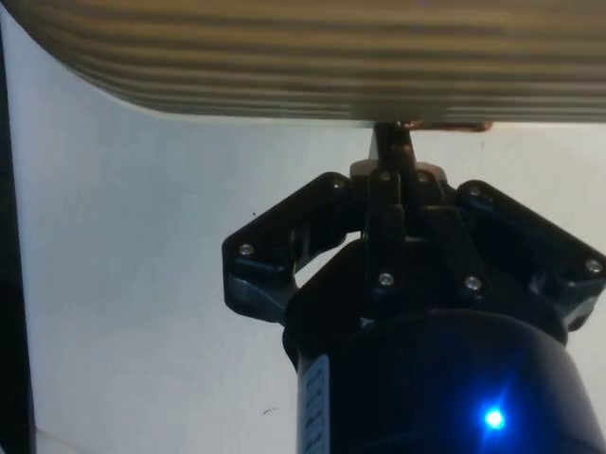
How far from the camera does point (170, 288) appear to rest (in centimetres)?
48.4

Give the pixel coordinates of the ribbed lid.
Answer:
(285, 57)

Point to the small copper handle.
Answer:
(445,126)

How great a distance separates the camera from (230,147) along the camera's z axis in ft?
1.37

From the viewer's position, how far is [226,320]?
50.0 centimetres

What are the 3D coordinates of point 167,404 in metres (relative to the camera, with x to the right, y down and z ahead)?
(-0.132, 0.161, 0.556)

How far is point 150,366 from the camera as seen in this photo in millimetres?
530

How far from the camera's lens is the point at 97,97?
1.317 feet

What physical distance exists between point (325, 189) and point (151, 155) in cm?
27.4

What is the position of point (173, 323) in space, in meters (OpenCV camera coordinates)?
(-0.114, 0.076, 0.504)

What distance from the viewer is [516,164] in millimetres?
418

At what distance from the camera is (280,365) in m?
0.53

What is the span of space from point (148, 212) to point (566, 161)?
0.31 metres

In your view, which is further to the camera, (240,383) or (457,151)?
(240,383)

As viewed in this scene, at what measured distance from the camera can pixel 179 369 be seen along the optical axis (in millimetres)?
532

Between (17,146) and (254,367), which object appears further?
(254,367)

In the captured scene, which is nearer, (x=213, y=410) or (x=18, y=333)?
(x=18, y=333)

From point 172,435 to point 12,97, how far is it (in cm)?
35.0

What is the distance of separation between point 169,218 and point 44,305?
0.479 feet
